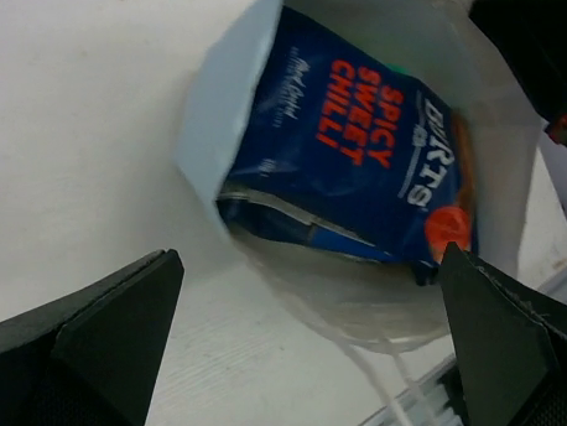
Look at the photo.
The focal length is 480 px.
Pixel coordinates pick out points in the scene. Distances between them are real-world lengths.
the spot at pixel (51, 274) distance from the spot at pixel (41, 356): 36.1 centimeters.
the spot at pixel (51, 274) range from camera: 41.3 centimeters.
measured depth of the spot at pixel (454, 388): 56.2 centimeters.
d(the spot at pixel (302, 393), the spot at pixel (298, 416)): 2.2 centimeters.
